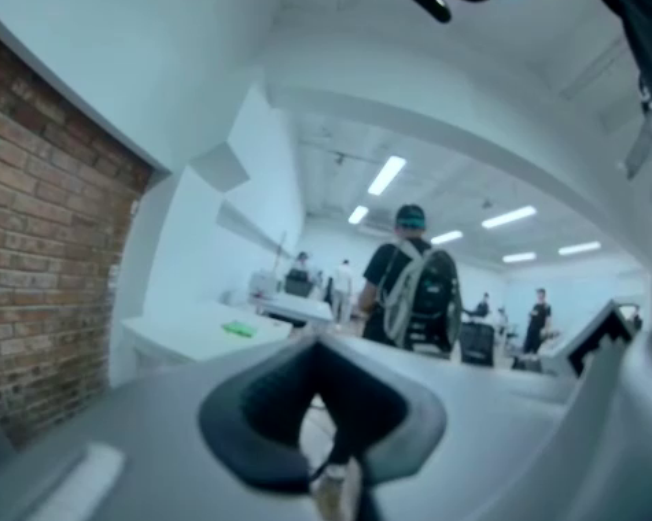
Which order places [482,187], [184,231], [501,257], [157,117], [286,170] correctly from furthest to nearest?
[501,257] > [482,187] > [286,170] > [184,231] > [157,117]

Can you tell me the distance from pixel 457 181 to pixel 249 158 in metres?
3.400

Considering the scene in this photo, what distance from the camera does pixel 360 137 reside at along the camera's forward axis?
2.581 m

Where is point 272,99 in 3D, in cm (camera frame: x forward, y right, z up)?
(102.7, -32.4, 99.0)

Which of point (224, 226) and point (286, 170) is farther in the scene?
point (286, 170)

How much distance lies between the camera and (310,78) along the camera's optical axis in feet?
2.979

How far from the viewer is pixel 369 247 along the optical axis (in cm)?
505.8

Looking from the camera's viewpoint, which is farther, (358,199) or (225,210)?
(358,199)

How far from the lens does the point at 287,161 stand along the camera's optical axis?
8.616 ft

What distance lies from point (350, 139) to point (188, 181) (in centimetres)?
252.1

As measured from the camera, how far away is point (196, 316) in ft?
3.118

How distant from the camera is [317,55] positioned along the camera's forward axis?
917 millimetres

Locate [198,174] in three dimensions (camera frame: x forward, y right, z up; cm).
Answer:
(85.2, -62.4, 41.0)

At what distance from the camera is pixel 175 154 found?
70.2cm

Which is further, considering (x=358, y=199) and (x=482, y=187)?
(x=358, y=199)

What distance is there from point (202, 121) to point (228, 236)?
3.818 feet

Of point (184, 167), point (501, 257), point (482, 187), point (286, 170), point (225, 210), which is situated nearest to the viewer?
point (184, 167)

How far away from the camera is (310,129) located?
257.4cm

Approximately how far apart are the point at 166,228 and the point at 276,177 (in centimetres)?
178.9

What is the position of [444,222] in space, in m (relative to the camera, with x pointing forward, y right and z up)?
(4.803, 2.979, 0.895)

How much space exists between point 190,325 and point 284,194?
7.926 feet

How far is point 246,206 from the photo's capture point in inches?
65.38

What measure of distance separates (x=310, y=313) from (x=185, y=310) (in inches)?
49.53
